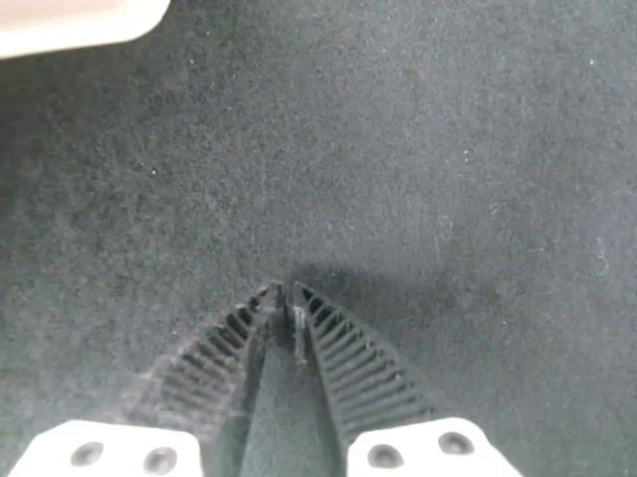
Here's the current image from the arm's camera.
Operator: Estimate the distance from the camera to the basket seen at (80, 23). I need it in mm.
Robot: 124
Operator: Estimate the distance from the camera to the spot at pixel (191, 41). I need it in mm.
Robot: 137
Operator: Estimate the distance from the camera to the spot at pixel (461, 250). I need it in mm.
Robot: 145
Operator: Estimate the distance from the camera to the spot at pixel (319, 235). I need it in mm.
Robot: 140
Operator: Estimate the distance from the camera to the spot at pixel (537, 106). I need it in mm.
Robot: 149
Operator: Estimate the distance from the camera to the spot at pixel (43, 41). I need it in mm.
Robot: 123
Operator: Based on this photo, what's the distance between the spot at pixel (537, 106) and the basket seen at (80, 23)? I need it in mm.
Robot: 141
